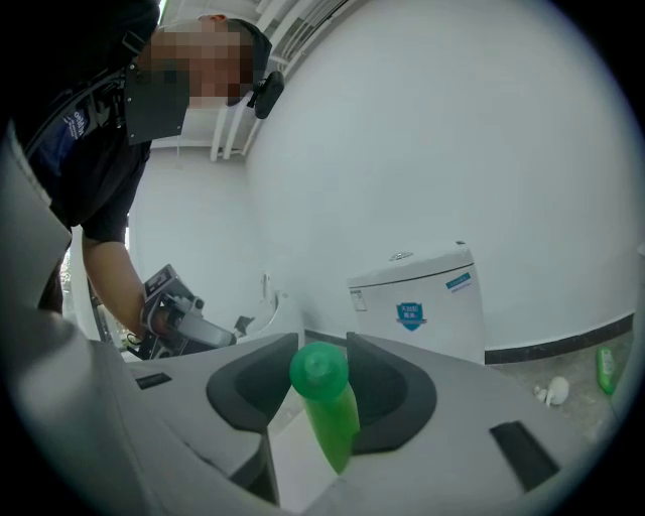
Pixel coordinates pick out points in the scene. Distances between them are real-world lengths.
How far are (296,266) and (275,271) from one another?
0.472 metres

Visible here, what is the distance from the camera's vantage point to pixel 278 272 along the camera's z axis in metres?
1.734

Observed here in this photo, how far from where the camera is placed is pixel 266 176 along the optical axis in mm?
1635

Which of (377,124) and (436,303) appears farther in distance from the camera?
(377,124)

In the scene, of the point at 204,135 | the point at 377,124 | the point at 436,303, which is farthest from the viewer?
the point at 204,135

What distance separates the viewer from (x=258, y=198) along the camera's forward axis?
1.858 m

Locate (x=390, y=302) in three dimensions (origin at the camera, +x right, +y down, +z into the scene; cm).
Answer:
(18.5, 12.3, 38.2)

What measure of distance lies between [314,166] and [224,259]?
1513 millimetres

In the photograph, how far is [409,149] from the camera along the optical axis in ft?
1.931

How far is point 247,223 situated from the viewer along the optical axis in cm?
199.2

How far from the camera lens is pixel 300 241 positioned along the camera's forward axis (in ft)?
4.382

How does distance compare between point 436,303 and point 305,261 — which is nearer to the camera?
point 436,303

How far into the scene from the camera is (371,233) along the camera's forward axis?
84.7 centimetres

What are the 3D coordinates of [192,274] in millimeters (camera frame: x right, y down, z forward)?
(-1500, 204, 1466)

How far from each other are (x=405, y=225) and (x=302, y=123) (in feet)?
3.953

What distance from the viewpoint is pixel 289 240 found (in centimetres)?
146.5

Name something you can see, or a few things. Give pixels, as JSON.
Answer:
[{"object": "bottle", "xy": [329, 407]}]

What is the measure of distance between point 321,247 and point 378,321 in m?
0.807
